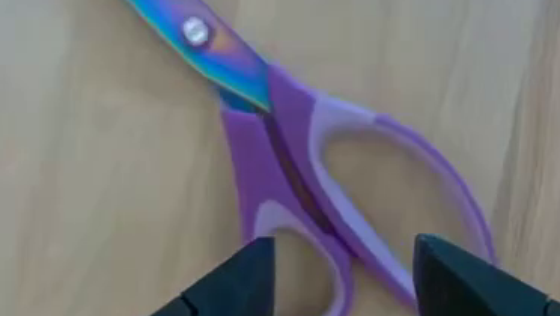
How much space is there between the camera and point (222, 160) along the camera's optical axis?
15.0cm

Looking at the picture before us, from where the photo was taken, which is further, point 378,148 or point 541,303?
point 378,148

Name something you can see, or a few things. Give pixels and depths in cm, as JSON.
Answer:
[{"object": "purple-handled scissors", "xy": [295, 182], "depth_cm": 14.6}]

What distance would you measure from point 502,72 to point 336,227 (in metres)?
0.073

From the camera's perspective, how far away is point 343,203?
14.8 centimetres

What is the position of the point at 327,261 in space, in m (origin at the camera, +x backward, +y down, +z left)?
(-0.149, 0.032, -0.015)

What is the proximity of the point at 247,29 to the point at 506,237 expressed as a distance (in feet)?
0.345

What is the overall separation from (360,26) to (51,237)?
4.50 inches

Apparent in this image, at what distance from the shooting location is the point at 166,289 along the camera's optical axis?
0.147 meters

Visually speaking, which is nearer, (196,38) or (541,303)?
(541,303)

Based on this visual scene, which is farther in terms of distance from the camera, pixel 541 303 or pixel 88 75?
pixel 88 75

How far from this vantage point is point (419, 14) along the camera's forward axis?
0.509 feet

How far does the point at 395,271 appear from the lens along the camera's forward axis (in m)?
0.148

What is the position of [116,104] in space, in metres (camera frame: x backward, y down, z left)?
(-0.148, -0.016, 0.049)

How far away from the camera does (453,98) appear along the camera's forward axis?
0.509 ft

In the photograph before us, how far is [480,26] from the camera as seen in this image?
15.6cm

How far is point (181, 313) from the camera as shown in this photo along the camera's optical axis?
69 mm

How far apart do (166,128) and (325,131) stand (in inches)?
1.90
